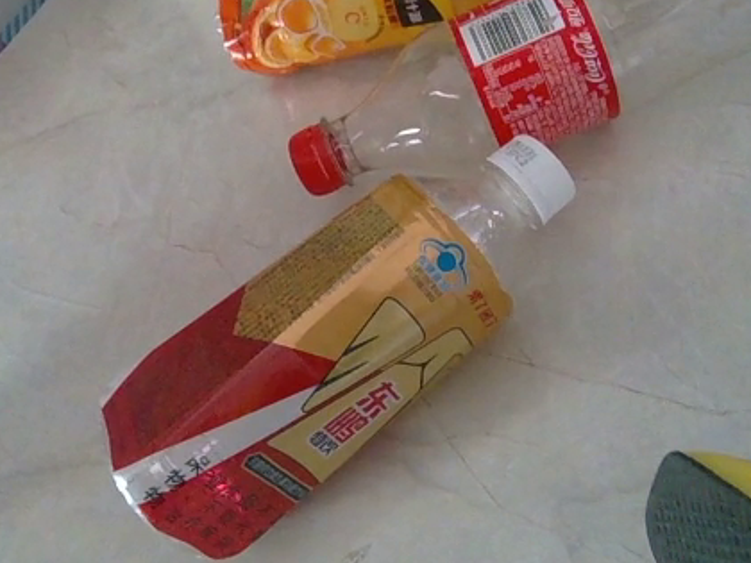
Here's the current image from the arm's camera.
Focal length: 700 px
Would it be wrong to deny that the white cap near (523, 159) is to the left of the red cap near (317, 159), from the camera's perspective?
No.

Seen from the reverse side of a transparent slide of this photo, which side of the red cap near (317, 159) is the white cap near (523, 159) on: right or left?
Left.

